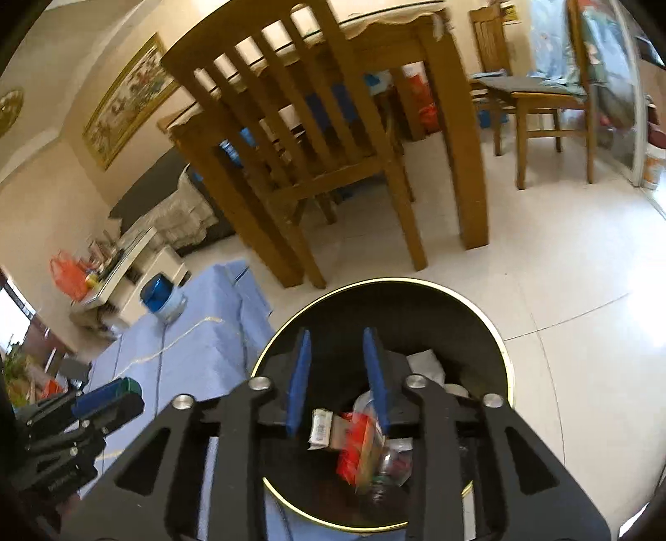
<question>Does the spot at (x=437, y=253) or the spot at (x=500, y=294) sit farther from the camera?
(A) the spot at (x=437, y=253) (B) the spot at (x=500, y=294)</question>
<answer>(A)</answer>
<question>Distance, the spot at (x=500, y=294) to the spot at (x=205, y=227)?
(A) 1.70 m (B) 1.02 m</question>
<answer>(A)</answer>
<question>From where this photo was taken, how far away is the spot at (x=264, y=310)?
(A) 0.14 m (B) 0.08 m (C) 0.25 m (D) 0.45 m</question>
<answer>(D)</answer>
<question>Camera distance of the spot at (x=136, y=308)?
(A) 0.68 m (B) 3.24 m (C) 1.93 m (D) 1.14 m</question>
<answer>(D)</answer>
